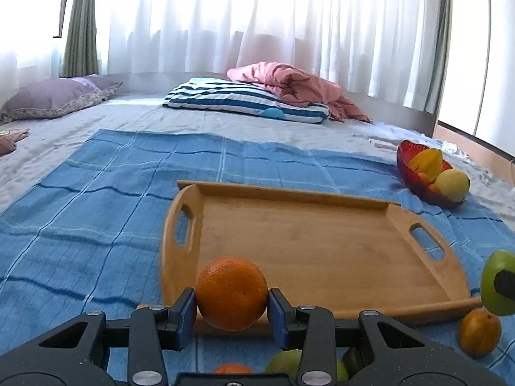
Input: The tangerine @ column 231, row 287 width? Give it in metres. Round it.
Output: 0.04 metres.
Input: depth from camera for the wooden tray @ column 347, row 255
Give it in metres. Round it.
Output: 0.34 metres.
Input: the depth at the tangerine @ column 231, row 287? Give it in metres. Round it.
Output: 0.14 metres.
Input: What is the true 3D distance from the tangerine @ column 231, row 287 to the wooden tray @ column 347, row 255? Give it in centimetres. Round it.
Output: 24 centimetres.
